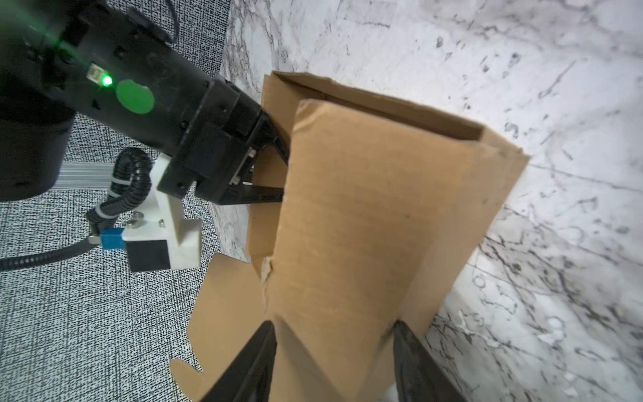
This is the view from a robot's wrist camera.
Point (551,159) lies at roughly 0.088 metres from the camera.
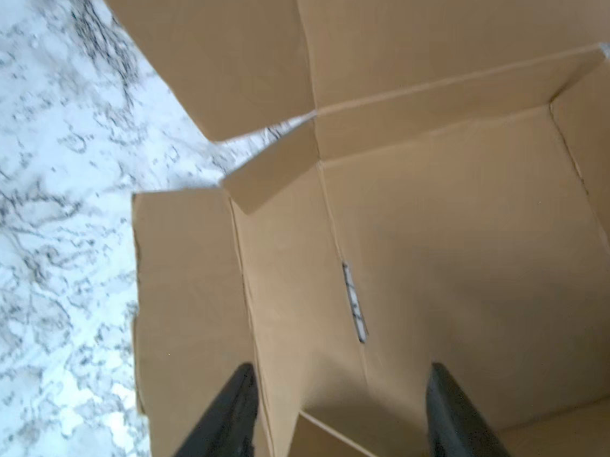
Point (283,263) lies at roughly 0.207 metres from the camera.
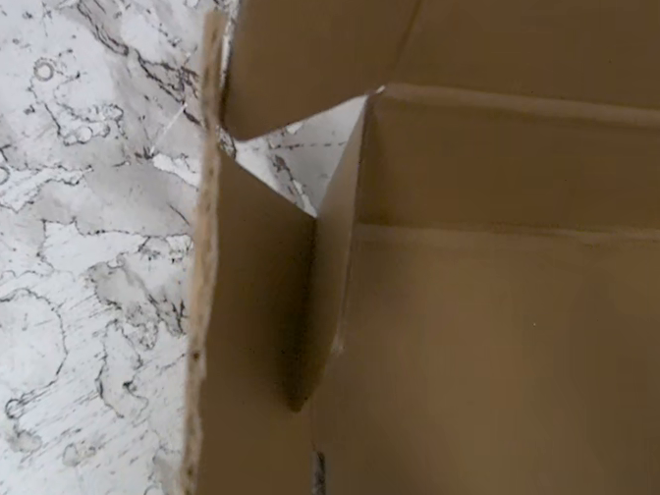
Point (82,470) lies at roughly 0.151 metres from the camera.
